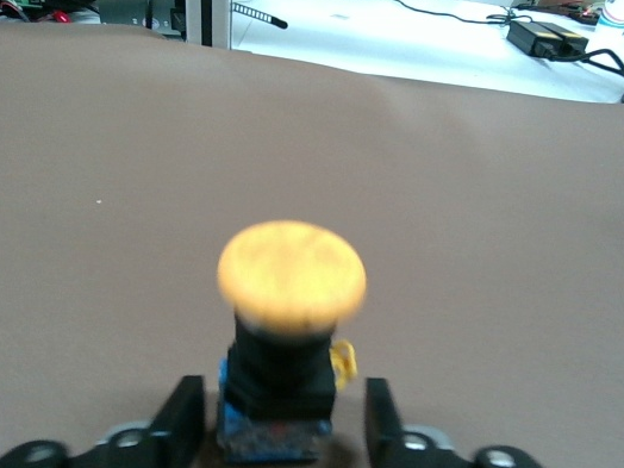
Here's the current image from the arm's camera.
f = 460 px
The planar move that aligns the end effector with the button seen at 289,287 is 0 in to the right and 2 in up.
